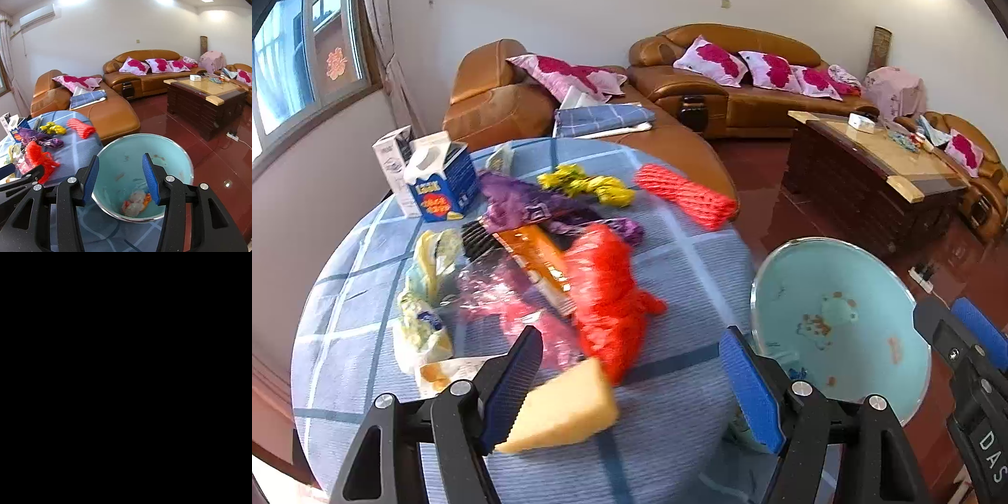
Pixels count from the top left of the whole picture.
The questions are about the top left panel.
The range from the camera to the dark coffee table at (206,98) is 0.87 meters.
Seen from the camera, the spot at (197,131) lies at a depth of 1.18 meters.
The actual distance between the dark coffee table at (206,98) and the teal bin at (171,153) is close to 0.88 meters.
From where the picture was taken, the teal bin at (171,153) is about 0.29 meters away.
